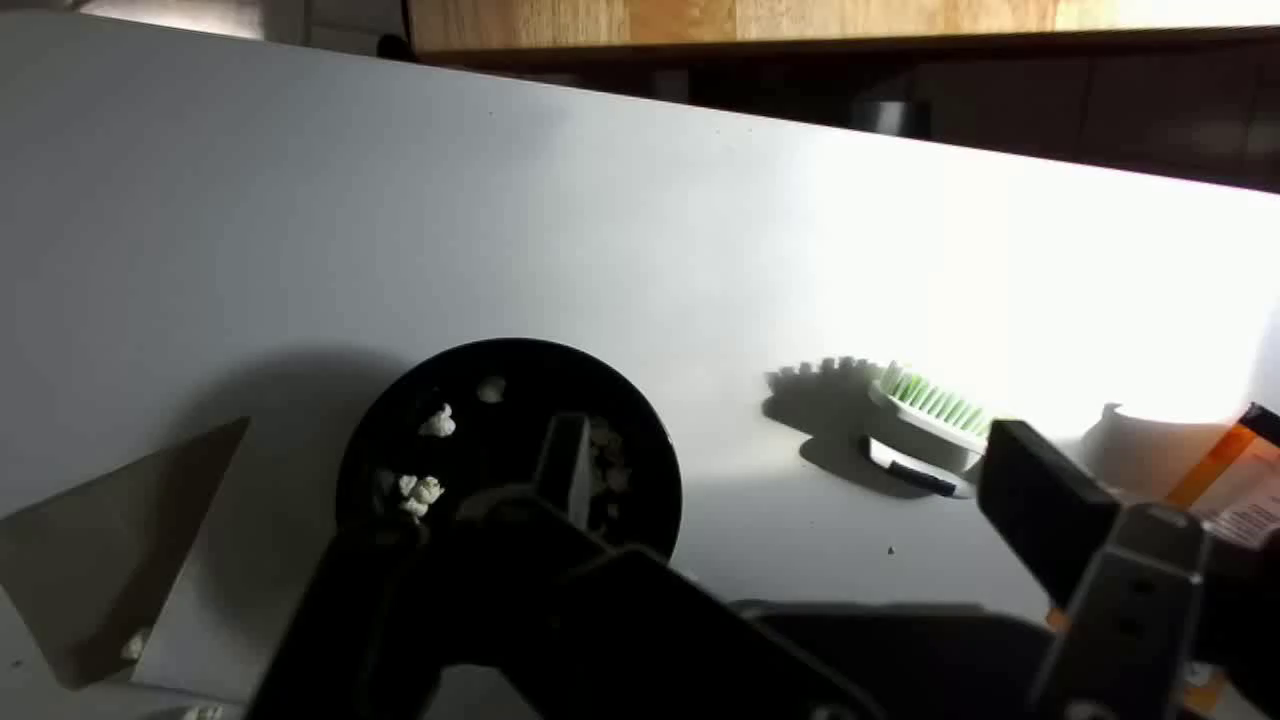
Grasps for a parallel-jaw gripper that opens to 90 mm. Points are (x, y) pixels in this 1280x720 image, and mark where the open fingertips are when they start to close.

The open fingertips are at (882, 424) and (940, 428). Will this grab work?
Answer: No

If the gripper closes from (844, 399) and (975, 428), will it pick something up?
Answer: Yes

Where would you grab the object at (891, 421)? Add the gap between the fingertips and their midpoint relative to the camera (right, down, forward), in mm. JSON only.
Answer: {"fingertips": [[845, 424], [975, 430]], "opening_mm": 86, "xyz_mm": [168, 41, 462]}

